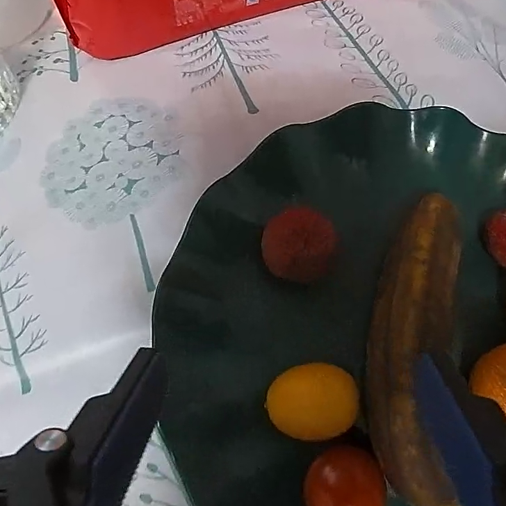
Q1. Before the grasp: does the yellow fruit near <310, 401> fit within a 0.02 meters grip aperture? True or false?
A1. false

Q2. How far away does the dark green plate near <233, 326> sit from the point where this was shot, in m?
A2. The camera is 0.180 meters from the dark green plate near <233, 326>.

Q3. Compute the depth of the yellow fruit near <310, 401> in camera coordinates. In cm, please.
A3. 15.2 centimeters.

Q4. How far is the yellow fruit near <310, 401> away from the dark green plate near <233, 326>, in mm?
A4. It's about 48 millimeters.

